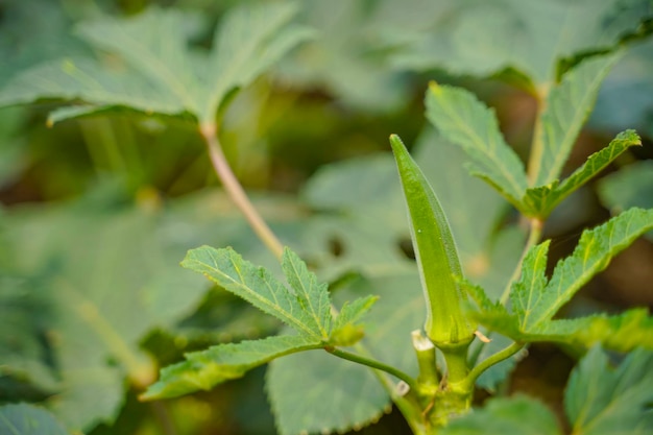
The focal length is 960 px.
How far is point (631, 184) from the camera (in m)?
0.577
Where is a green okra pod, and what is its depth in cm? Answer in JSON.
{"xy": [434, 256], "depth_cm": 41.7}
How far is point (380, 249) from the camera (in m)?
0.625
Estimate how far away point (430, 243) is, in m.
0.417
